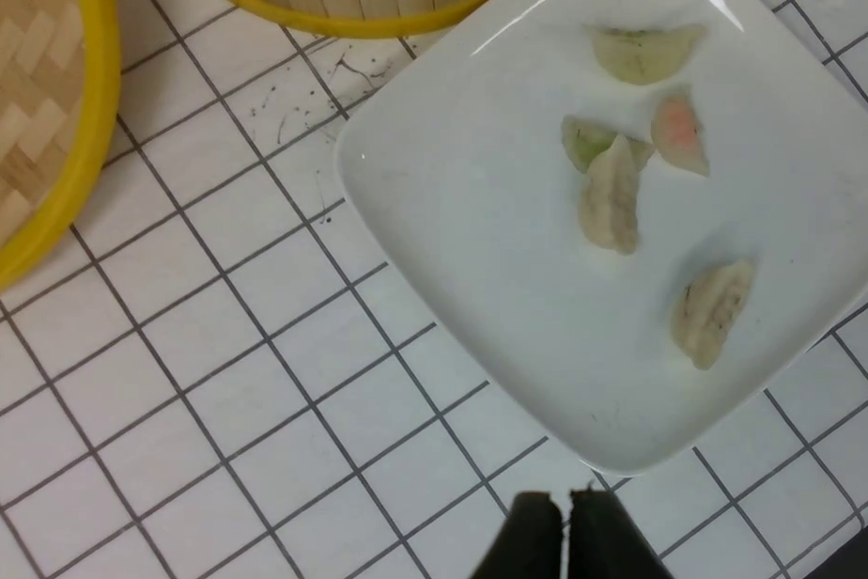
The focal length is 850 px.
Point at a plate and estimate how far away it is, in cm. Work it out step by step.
Location: (471, 238)
Endpoints: (458, 341), (797, 37)
Apparent size = sqrt((797 - 458)^2 + (341 - 37)^2) = 455 px
True size ≈ 23.6 cm
Distance from the camera = focal length * true size / apparent size = 850 * 23.6 / 455 = 44.1 cm
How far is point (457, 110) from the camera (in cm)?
43.2
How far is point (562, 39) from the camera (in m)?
0.444
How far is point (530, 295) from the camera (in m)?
0.422
